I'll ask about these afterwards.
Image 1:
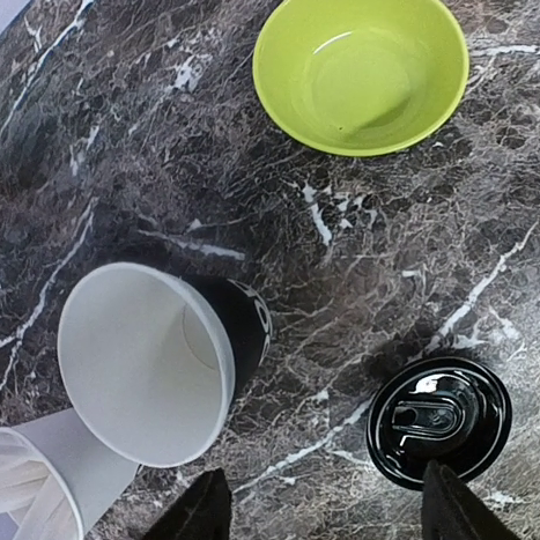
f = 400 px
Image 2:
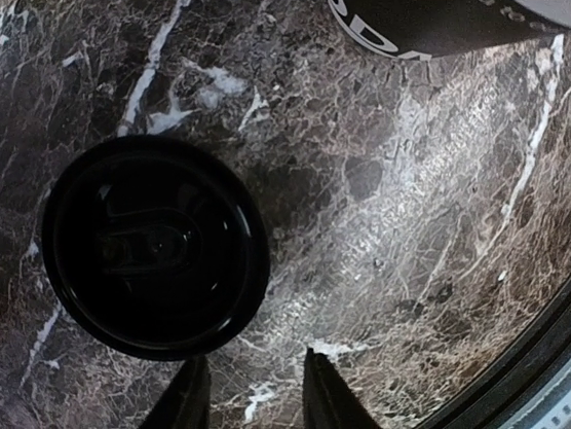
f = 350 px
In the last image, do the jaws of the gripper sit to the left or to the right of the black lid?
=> Right.
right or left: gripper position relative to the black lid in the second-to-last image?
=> Left.
